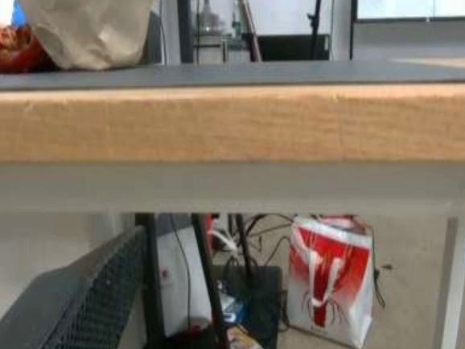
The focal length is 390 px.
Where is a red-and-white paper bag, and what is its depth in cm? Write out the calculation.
Location: (330, 289)
Opposite edges: (286, 281), (375, 283)
Span in the image = sqrt((375 - 286)^2 + (283 - 281)^2) = 89 px
Physical span: about 31.7 cm
Distance from the camera = focal length * physical span / span in the image = 390 * 31.7 / 89 = 138.9 cm
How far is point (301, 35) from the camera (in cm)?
269.6
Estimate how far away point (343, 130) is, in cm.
14.8
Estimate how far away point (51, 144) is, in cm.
16.0
